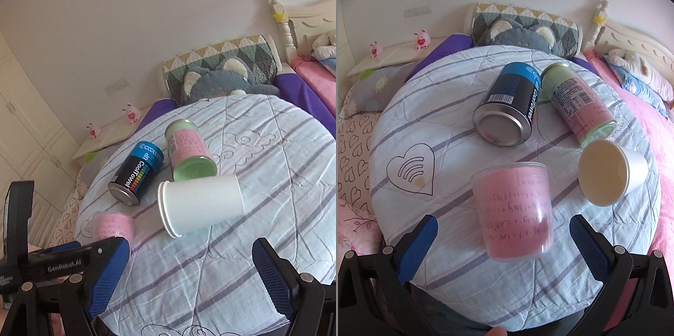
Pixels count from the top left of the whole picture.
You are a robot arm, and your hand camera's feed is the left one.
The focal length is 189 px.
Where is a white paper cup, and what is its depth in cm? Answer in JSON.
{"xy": [200, 203], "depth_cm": 20.6}
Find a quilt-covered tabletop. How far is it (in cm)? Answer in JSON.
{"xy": [299, 195], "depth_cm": 21.3}
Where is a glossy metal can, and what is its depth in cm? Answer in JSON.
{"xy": [137, 174], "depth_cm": 31.0}
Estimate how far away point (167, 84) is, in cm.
104.2
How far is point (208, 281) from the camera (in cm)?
19.6
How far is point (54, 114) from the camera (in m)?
1.59
